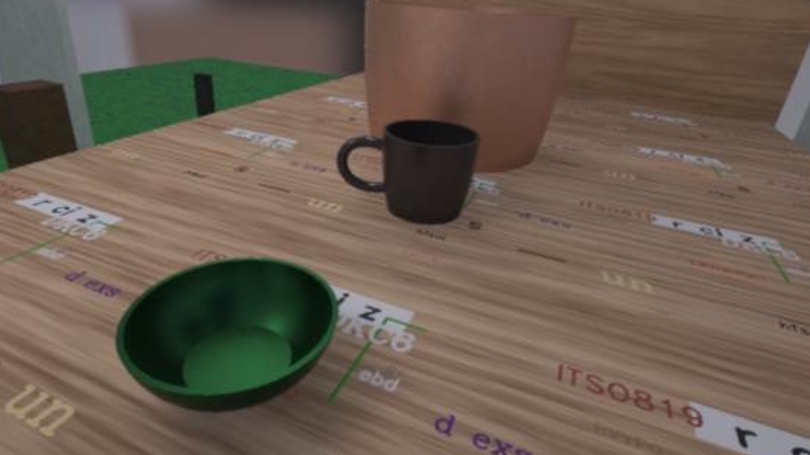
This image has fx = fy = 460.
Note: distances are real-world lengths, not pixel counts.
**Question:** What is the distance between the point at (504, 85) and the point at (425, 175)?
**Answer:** 0.165m

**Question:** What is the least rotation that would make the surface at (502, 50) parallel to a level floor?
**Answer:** 89 degrees

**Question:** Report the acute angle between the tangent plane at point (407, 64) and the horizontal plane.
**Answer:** 87 degrees

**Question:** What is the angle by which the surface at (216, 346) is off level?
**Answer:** 0 degrees

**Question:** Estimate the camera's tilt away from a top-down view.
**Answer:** 62 degrees

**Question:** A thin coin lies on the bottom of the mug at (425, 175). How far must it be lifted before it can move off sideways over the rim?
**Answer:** 0.065m

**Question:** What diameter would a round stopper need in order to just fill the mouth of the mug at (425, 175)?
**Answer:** 0.078m

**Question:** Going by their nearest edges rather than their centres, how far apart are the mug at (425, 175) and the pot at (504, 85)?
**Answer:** 0.053m

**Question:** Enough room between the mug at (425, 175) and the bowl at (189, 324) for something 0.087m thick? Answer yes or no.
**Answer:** yes

